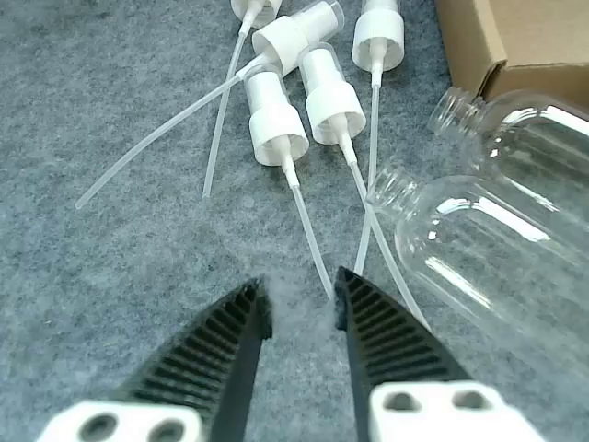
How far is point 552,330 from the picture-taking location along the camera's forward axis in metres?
0.145

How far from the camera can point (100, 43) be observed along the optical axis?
20.8cm

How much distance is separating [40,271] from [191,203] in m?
0.068

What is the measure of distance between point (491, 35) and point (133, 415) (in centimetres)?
15.4

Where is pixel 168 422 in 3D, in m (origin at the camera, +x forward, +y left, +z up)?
(0.071, 0.021, -0.034)

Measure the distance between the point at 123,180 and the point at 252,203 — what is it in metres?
0.059

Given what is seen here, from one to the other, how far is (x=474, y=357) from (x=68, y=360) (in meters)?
0.150

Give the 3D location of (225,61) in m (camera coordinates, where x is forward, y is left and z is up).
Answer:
(0.197, 0.032, 0.075)

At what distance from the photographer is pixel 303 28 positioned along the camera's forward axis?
185mm

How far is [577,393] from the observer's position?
139 millimetres

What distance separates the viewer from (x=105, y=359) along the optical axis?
0.520ft

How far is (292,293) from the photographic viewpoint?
0.159 meters

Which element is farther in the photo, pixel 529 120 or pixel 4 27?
pixel 4 27

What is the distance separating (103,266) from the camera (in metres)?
0.171

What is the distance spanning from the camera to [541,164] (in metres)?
0.166

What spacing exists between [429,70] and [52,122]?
0.574 ft

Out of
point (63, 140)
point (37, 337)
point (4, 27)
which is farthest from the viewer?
point (4, 27)

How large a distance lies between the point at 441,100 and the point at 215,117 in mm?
99

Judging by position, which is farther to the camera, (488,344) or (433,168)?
(433,168)

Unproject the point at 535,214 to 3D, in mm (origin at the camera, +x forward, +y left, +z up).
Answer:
(159, -92, 2)

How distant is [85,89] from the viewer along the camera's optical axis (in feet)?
0.658

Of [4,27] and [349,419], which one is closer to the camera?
[349,419]

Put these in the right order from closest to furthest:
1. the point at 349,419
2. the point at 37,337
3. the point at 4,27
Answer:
the point at 349,419 → the point at 37,337 → the point at 4,27
